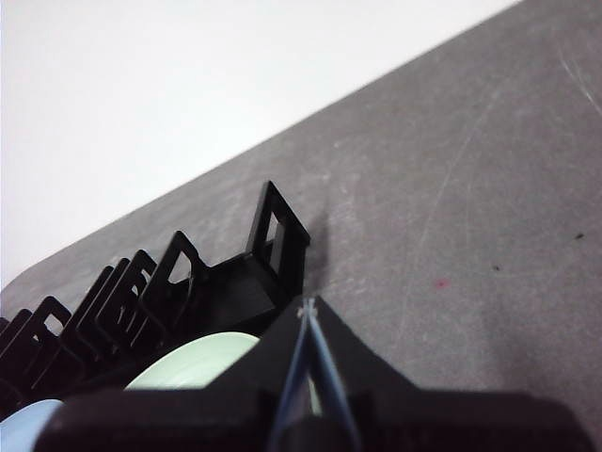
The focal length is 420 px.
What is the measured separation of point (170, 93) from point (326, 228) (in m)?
0.485

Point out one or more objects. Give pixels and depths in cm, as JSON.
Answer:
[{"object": "green plate", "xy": [193, 362], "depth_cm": 30.8}]

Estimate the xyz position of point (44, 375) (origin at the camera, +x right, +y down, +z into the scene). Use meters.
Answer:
(-0.280, 0.160, 0.451)

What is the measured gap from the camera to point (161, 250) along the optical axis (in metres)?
0.631

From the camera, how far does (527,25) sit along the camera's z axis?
0.567 m

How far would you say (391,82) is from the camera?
2.217 ft

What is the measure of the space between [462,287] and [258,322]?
0.534 feet

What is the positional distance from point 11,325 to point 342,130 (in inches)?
18.50

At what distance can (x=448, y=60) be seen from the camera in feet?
2.029

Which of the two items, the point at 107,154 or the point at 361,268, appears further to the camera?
the point at 107,154

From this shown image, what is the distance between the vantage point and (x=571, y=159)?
0.325 meters

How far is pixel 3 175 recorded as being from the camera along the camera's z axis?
33.59 inches

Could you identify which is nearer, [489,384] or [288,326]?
[288,326]

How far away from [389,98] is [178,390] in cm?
62.2

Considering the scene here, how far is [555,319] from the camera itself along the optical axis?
234 mm

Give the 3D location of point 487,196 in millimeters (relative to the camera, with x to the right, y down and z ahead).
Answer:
(144, -23, 342)

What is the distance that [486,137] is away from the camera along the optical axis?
0.409 meters

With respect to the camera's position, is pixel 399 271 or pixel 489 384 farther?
pixel 399 271
